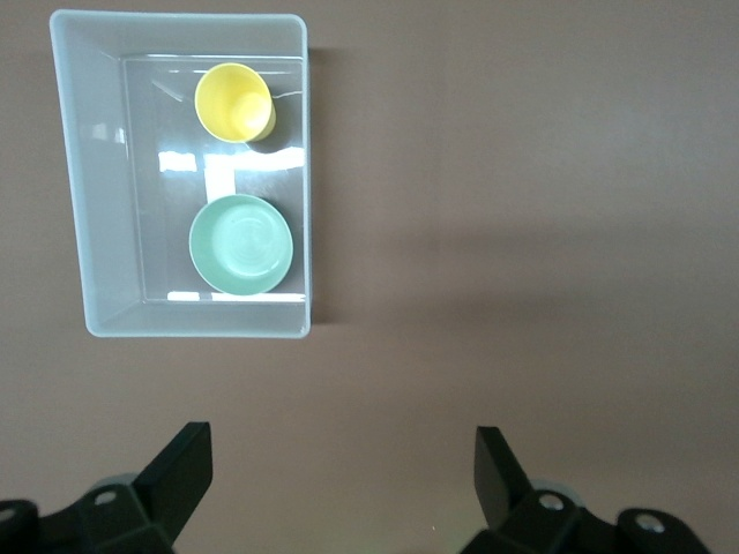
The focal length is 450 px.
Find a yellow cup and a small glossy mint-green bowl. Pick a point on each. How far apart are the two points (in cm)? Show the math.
Yellow cup: pixel (234, 106), depth ≈ 52.0 cm
Small glossy mint-green bowl: pixel (239, 233), depth ≈ 56.1 cm
Gap across the image ≈ 14.4 cm
Depth gap = 56.1 - 52.0 = 4.1 cm
Total distance = √(gap across the image² + depth gap²) = √(14.4² + 4.1²) = 15.0 cm
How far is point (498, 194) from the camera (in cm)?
55.8
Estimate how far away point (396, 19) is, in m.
0.516
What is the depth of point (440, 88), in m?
0.532
